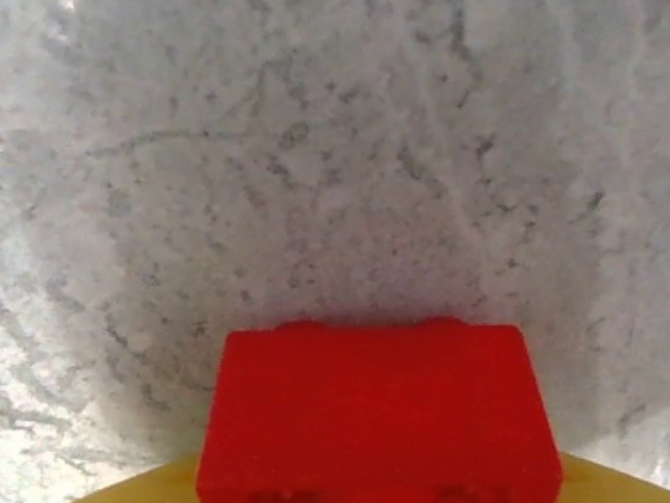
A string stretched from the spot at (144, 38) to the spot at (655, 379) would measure 3 inches.
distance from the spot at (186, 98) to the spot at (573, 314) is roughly 2 inches
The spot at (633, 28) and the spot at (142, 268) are 2 inches apart.
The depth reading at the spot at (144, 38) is 2 inches.
